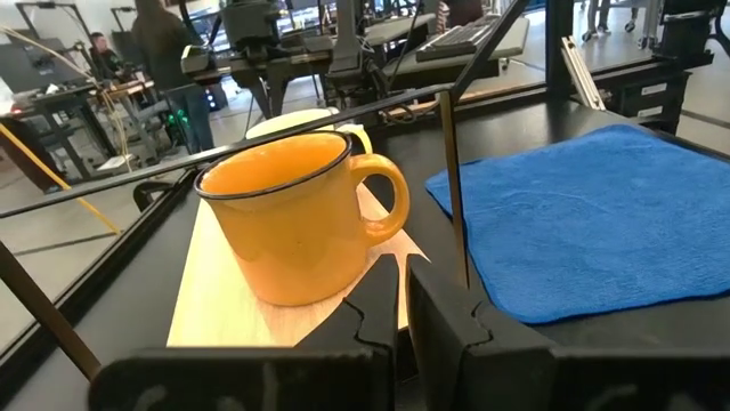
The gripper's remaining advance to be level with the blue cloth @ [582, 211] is 9.3 inches.
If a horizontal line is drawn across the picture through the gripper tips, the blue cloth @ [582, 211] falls above it.
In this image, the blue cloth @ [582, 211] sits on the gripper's right.
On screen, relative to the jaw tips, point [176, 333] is lower.
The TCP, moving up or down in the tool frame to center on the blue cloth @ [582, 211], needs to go 2.7 inches down.
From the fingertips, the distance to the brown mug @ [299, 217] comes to 5.0 inches.
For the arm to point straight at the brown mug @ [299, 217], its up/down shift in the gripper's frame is 1.0 inches down.
